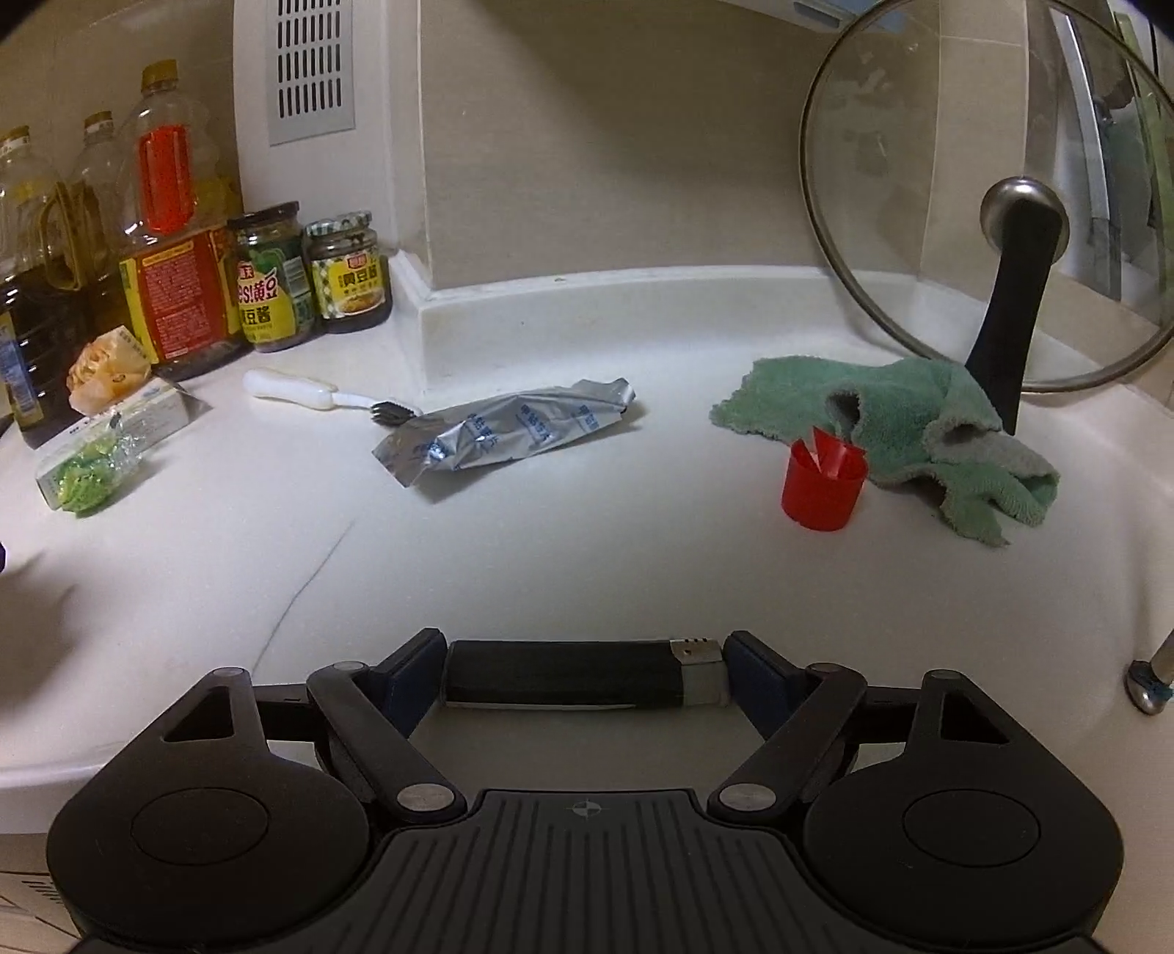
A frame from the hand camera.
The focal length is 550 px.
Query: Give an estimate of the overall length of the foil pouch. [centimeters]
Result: 13.3
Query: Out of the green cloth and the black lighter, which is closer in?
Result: black lighter
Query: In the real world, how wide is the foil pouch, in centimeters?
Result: 3.1
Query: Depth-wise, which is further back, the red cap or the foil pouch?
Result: foil pouch
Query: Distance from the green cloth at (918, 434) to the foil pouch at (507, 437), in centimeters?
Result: 20.8
